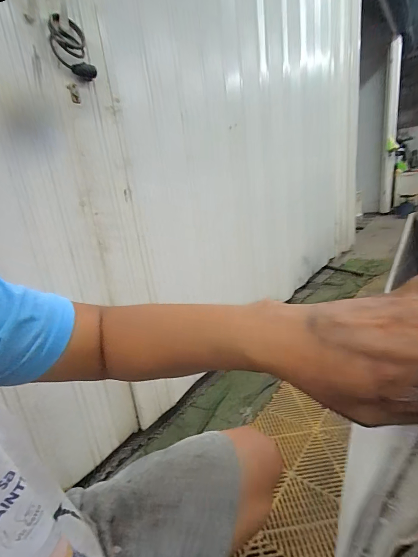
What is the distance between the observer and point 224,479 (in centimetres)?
46.6

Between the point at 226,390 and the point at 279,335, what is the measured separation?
1.151 metres

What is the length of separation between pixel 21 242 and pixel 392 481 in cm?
80.0

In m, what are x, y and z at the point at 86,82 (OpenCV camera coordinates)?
(-0.308, -0.492, 0.735)

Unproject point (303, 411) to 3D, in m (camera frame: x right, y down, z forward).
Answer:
(0.355, 0.500, 1.103)

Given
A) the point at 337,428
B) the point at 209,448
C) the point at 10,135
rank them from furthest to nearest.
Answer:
1. the point at 337,428
2. the point at 10,135
3. the point at 209,448

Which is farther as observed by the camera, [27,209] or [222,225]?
[222,225]

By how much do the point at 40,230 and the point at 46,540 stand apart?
64.0cm

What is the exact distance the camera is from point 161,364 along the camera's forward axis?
0.305 meters

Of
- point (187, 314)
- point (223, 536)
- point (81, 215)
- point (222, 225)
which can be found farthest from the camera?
point (222, 225)

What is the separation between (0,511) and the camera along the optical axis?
0.234 m

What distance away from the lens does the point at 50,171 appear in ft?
2.332

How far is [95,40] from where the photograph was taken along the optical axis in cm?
78.1

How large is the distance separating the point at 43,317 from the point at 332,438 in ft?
3.327

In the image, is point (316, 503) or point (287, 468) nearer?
point (316, 503)

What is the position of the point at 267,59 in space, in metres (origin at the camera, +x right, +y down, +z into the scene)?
(0.388, -1.453, 1.945)

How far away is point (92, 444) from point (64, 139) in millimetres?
848

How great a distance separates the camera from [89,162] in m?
0.779

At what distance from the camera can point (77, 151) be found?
2.462 ft

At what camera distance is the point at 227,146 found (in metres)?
1.250

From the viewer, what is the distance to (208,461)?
48.9 centimetres

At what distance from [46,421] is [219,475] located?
0.465 m
